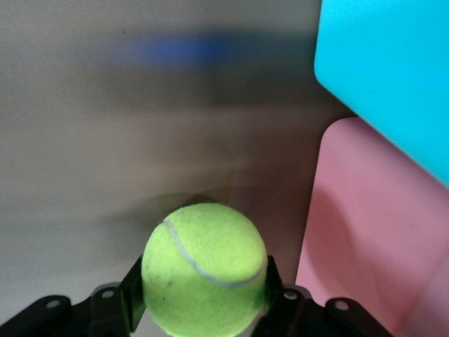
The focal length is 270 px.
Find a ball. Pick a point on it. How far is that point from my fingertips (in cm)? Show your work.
Where the fingertips would meet: pixel (208, 268), depth ≈ 16.4 cm
Ball: pixel (204, 269), depth ≈ 11.7 cm
Forward = object depth − fingertip depth = 11.7 − 16.4 = -4.7 cm
Right of the fingertips ≈ 0.1 cm
Down from the fingertips ≈ -1.7 cm
Straight-line distance = √(forward² + right² + down²) = √((-4.7)² + 0.1² + (-1.7)²) = 5.0 cm
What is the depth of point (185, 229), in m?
0.13
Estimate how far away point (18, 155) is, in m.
0.12
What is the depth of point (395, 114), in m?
0.08
